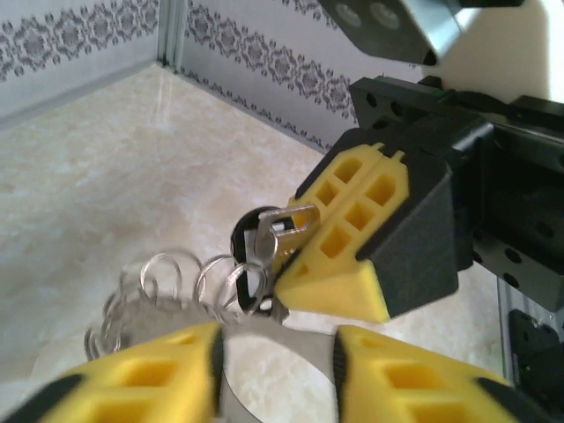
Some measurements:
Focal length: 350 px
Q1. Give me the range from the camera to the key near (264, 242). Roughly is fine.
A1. about 12 cm

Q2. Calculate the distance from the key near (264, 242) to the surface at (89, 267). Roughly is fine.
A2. about 31 cm

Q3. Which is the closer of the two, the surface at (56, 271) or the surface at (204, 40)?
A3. the surface at (56, 271)

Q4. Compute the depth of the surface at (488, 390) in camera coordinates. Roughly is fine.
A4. about 6 cm

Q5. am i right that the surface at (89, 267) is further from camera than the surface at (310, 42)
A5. nope

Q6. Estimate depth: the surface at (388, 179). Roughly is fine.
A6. about 12 cm

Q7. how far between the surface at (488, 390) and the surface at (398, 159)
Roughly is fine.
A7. about 7 cm

